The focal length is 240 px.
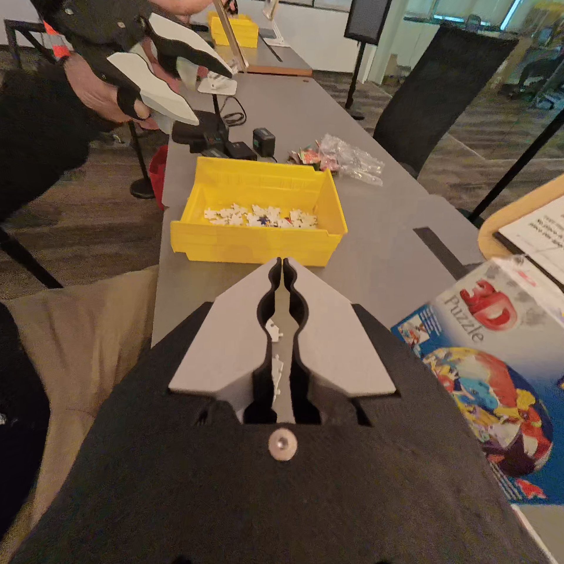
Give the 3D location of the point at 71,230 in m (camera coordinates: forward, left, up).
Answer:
(1.398, 1.246, 0.305)

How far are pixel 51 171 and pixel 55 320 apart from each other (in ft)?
0.72

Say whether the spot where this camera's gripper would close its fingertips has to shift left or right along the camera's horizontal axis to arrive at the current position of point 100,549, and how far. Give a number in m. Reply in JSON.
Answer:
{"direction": "left", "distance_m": 0.029}

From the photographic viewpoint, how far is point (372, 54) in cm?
397.2

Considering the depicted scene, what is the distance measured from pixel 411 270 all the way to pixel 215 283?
397 mm

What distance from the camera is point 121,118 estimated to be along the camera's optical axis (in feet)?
0.98

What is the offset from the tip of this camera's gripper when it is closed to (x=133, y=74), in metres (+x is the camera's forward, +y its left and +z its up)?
(0.079, 0.146, 0.189)

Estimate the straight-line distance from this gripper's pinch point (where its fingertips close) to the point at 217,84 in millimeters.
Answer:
1321

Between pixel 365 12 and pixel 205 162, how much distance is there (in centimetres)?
147.5

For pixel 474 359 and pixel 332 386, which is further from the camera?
pixel 474 359

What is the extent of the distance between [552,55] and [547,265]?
643.4 centimetres

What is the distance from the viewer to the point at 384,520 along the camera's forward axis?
4.0cm

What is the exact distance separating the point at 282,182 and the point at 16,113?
1.321 feet

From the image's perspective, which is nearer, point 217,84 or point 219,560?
point 219,560

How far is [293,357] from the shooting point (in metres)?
0.08

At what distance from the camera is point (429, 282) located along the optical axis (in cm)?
47.7

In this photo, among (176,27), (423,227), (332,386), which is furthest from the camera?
(423,227)

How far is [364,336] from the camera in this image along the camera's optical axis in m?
0.08

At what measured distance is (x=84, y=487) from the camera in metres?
0.05

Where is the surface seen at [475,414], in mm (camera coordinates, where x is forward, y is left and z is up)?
(243, -198, -135)

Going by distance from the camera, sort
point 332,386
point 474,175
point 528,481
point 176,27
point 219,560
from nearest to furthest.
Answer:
point 219,560 → point 332,386 → point 528,481 → point 176,27 → point 474,175

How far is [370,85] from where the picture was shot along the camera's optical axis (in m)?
4.11

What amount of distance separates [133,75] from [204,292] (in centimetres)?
28.2

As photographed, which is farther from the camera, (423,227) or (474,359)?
(423,227)

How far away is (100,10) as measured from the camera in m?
0.23

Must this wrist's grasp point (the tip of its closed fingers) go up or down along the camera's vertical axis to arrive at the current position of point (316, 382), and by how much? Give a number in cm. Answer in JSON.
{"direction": "down", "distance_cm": 4.4}

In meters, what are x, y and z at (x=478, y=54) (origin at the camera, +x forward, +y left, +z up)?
(0.844, -0.703, 0.811)
